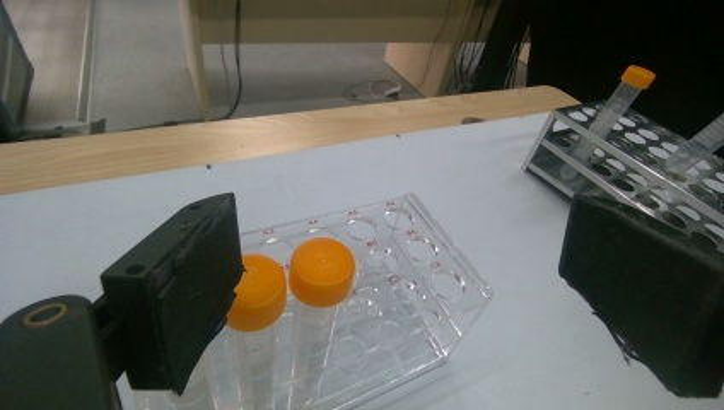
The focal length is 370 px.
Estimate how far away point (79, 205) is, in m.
0.271
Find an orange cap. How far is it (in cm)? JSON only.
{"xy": [323, 260], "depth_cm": 11.8}
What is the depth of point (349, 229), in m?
0.203
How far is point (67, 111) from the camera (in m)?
1.477
